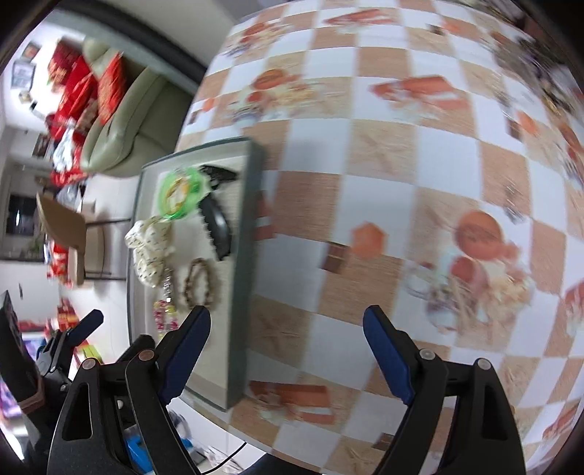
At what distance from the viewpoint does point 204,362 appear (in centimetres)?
25.2

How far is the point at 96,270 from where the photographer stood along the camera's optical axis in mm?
1558

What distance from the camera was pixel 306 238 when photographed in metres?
0.21

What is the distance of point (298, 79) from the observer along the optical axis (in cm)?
22.2

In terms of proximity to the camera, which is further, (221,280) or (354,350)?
(221,280)

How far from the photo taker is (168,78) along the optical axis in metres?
0.68

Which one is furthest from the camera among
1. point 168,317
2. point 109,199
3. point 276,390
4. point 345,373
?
point 109,199

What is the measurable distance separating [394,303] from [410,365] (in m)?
0.12

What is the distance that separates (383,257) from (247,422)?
0.830 ft

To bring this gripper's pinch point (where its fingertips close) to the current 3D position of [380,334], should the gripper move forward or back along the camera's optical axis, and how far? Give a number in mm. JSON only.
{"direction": "back", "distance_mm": 39}

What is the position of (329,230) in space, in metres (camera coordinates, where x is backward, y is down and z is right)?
(-0.200, -0.018, 0.039)

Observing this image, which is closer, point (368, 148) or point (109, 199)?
point (368, 148)

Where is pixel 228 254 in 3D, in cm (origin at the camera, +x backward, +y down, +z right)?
(-23.1, 0.6, -6.1)

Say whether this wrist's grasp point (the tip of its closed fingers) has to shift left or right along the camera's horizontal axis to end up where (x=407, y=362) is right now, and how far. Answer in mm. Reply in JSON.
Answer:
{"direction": "right", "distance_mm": 44}

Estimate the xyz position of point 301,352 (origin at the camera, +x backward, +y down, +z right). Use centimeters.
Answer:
(-20.4, 10.0, 1.5)

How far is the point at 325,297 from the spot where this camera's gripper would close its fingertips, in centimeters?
7.7

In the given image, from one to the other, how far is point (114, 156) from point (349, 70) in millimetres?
1067

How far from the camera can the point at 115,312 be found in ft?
4.88

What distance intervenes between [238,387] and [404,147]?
0.30m

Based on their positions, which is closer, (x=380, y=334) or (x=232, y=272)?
(x=380, y=334)

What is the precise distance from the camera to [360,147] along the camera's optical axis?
0.624ft

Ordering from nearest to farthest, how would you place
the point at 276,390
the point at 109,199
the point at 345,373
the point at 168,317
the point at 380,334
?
the point at 380,334 < the point at 345,373 < the point at 276,390 < the point at 168,317 < the point at 109,199

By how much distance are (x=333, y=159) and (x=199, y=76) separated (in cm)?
98.8

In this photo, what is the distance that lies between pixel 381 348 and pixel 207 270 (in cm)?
21.2

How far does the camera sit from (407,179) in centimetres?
17.1

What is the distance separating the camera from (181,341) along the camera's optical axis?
83 mm

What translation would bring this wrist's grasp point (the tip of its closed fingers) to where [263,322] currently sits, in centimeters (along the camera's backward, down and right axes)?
(-9.4, 3.9, -2.5)
